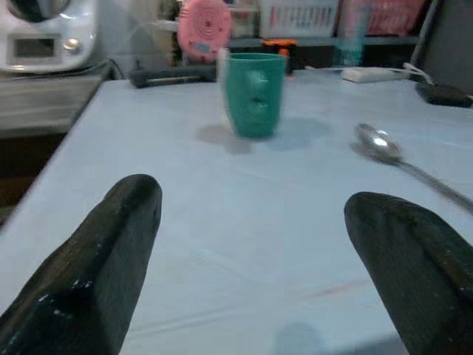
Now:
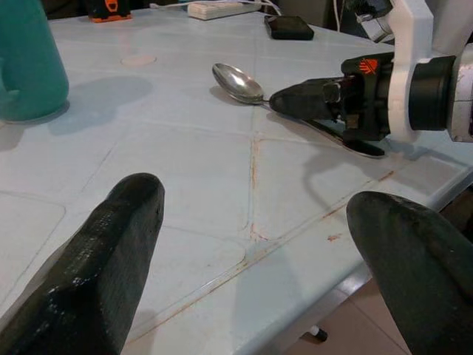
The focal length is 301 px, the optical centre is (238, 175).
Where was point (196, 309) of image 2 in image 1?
hidden
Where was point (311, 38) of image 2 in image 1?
[468, 106]
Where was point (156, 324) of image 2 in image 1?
hidden
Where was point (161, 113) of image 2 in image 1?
[346, 147]
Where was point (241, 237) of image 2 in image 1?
hidden
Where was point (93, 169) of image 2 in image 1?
[309, 175]
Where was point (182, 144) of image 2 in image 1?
[371, 171]
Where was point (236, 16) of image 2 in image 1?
[386, 82]
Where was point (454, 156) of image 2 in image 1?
out of view
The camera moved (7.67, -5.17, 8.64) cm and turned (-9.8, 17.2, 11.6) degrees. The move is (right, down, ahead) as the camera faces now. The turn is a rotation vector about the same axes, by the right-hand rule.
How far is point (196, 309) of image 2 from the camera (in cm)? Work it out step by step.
Match in image 1: hidden, so can't triangulate
Estimated depth ≈ 13.3 cm
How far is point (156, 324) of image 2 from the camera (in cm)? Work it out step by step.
Match in image 1: hidden, so can't triangulate
Estimated depth ≈ 12.7 cm
